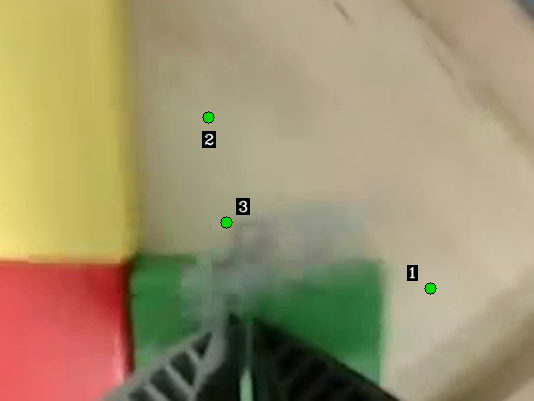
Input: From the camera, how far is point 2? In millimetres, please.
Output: 113 mm.
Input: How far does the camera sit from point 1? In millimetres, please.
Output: 120 mm.
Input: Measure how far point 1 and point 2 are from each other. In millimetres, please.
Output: 39 mm.
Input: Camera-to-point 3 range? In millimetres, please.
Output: 118 mm.
